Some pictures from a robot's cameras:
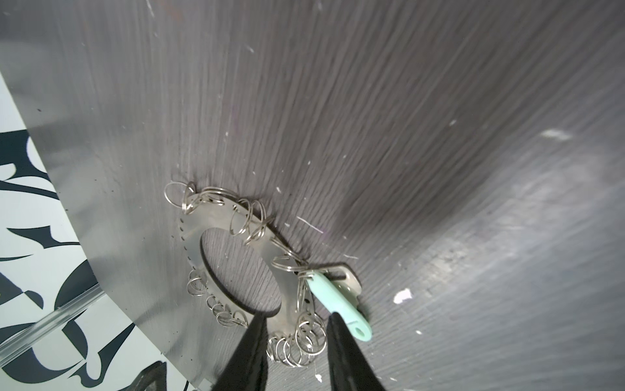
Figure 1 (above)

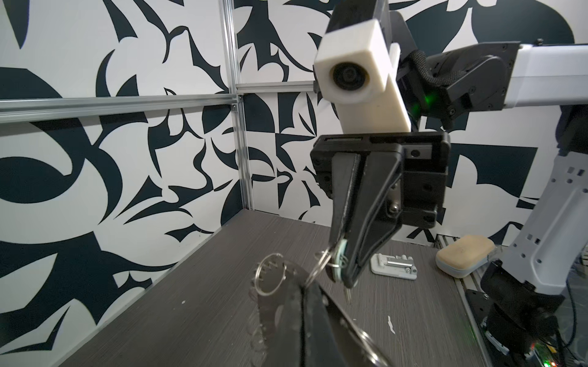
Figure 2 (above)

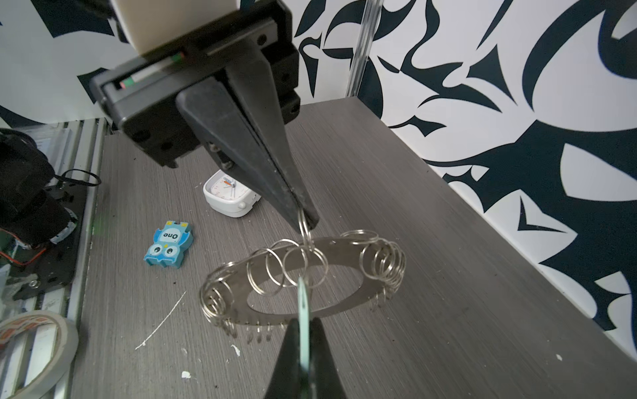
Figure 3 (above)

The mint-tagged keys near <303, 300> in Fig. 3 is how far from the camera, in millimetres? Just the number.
86
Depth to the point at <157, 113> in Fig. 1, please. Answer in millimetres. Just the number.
148
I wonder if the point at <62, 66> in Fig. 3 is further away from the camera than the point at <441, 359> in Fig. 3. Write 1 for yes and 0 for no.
1
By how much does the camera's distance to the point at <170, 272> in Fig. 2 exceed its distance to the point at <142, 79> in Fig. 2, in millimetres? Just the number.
77
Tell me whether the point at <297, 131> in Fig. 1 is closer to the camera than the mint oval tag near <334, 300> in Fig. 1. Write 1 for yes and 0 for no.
1
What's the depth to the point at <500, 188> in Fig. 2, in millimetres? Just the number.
581
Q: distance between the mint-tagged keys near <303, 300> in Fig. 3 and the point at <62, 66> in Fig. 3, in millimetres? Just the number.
691
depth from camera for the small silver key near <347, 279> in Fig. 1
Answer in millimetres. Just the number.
123
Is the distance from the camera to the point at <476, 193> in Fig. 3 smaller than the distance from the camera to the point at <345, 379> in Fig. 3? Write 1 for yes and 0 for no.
0
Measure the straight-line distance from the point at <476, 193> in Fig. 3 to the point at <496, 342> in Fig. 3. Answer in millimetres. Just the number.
299
